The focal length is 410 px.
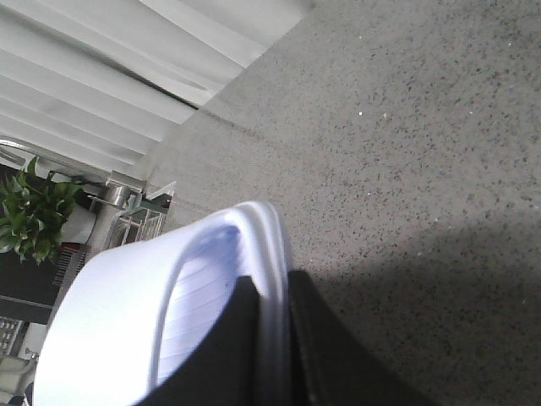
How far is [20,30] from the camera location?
812mm

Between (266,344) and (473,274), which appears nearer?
(266,344)

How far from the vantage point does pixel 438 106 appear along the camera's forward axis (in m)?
0.32

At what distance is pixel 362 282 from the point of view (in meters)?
0.32

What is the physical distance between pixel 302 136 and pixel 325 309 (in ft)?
1.35

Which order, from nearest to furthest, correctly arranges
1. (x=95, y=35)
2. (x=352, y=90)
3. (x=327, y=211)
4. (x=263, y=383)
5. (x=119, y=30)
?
(x=263, y=383), (x=327, y=211), (x=352, y=90), (x=119, y=30), (x=95, y=35)

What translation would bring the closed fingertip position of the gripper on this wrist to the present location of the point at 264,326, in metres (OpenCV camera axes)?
(-0.003, -0.003, -0.026)

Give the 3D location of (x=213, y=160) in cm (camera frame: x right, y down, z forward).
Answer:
(-10.8, -6.1, 73.9)

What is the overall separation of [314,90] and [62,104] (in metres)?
0.85

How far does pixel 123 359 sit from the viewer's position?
133 millimetres

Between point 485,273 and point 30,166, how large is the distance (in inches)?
65.78

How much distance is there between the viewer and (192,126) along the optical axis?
951 mm

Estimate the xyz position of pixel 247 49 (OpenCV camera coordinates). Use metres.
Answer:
(-0.045, -0.246, 0.706)

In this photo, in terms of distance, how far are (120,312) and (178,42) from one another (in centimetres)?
66.8

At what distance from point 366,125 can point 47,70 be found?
82.9 cm

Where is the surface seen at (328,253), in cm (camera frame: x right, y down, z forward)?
(4.9, 5.3, 37.2)

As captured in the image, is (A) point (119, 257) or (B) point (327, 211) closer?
(A) point (119, 257)

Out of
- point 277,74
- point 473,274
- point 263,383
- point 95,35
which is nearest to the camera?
point 263,383

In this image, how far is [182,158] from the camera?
922 mm

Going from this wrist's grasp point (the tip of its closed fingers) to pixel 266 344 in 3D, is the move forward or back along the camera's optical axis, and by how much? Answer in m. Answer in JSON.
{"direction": "back", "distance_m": 0.029}

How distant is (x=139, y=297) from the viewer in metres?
0.14

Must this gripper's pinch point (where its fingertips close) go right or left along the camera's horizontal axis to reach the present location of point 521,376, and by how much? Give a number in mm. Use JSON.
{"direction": "right", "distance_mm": 123}

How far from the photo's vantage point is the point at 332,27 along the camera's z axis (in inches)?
20.67

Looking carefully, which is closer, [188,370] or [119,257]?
[188,370]

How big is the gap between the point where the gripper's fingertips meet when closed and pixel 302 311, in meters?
0.03

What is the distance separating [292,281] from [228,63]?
27.86 inches

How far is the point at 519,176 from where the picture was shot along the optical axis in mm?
248
